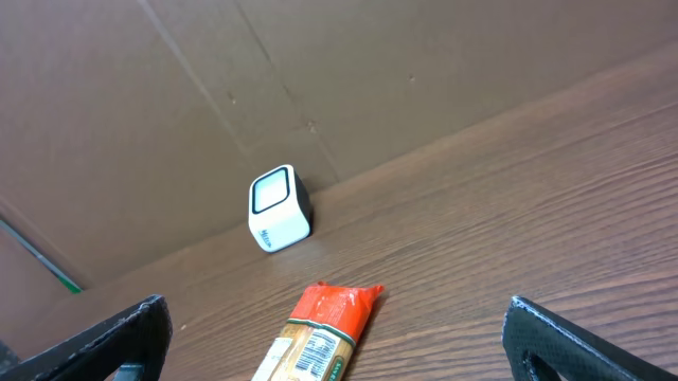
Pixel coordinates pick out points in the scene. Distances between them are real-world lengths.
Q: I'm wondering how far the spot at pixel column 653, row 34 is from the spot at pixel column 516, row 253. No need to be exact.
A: 443 mm.
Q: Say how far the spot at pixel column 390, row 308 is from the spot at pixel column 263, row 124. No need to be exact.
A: 428 mm.
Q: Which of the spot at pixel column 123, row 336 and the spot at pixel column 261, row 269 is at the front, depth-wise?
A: The spot at pixel column 123, row 336.
